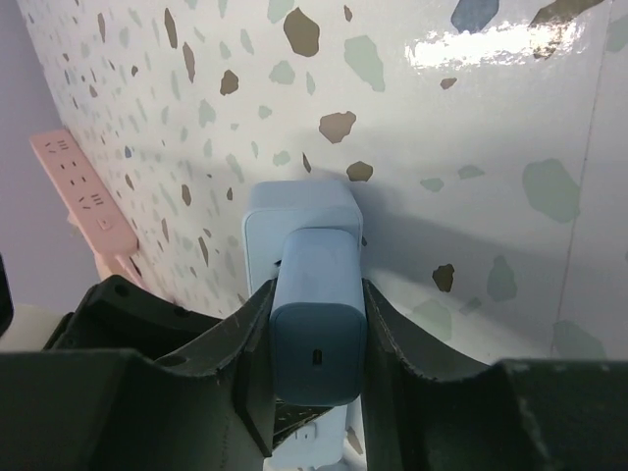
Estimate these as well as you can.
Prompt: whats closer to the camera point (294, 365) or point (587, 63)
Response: Point (587, 63).

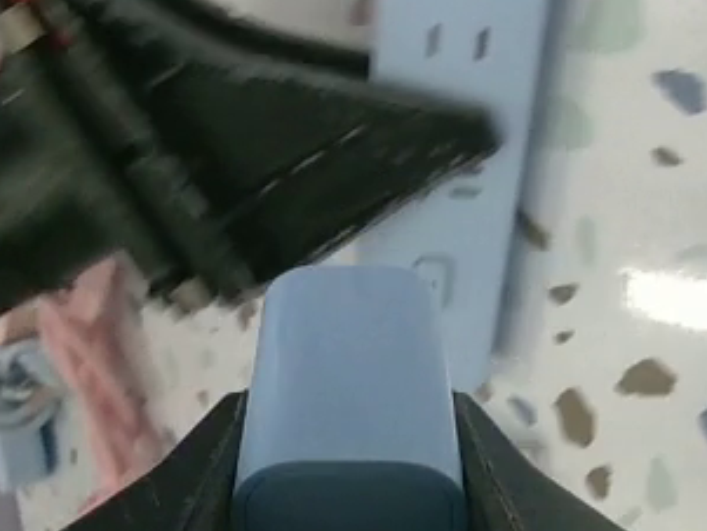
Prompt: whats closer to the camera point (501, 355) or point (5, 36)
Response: Point (5, 36).

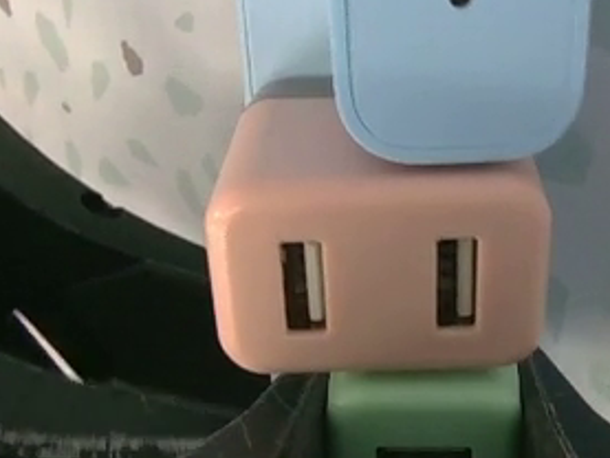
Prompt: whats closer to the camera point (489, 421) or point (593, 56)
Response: Point (489, 421).

